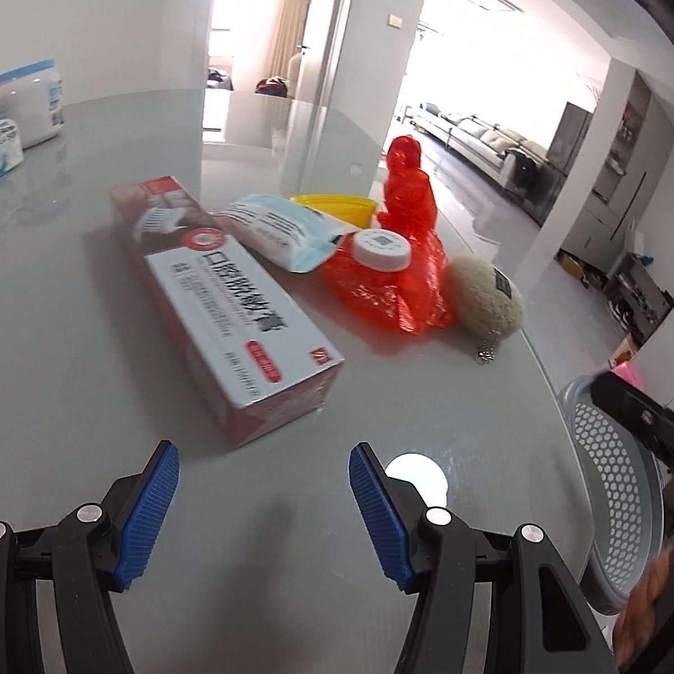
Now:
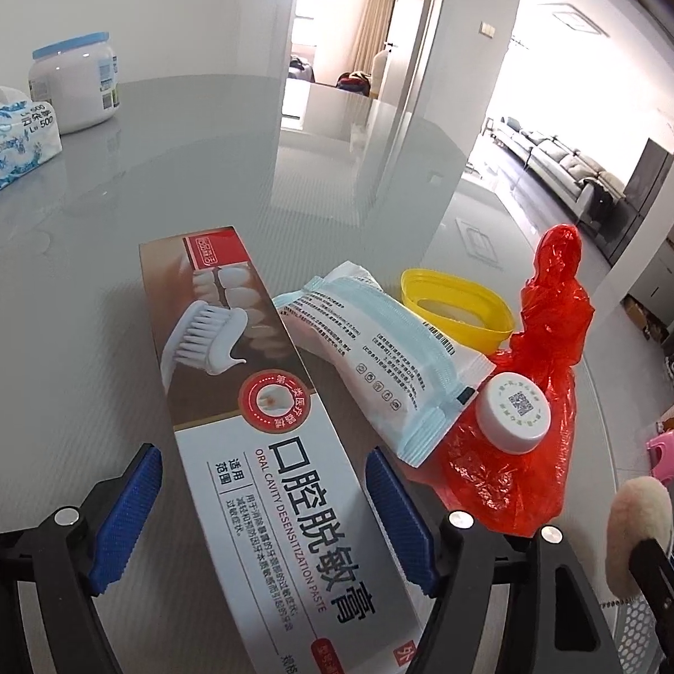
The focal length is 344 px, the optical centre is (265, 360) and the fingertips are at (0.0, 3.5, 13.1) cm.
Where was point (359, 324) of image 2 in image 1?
[257, 210]
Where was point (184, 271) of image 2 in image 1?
[142, 197]
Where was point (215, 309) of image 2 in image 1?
[163, 209]
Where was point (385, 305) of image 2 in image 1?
[277, 201]
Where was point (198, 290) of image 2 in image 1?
[152, 204]
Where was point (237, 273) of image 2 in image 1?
[176, 194]
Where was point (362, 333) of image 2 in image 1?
[259, 213]
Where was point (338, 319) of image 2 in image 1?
[244, 211]
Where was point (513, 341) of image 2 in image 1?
[380, 217]
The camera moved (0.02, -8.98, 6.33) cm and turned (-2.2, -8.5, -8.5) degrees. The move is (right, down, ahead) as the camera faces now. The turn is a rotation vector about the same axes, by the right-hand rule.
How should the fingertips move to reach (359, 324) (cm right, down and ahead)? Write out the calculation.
Match in image 1: (257, 210)
Lens distortion: too large to triangulate
Depth by eye ≈ 14.5 cm
Right of the camera ≈ 4.1 cm
Down from the camera ≈ -1.6 cm
From the fingertips = (right, down, depth) - fingertips = (4.1, -1.6, 14.5) - (0.0, 3.5, 13.1) = (4.1, -5.1, 1.4) cm
Is that point where the fingertips would close? no
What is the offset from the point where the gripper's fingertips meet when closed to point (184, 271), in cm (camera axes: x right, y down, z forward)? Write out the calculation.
Match in image 1: (142, 197)
Lens distortion: too large to triangulate
Depth by eye ≈ 14.9 cm
Right of the camera ≈ -3.6 cm
Down from the camera ≈ -4.0 cm
From the fingertips = (right, down, depth) - fingertips = (-3.6, -4.0, 14.9) - (0.0, 3.5, 13.1) = (-3.6, -7.5, 1.8) cm
Is that point where the fingertips would close? no
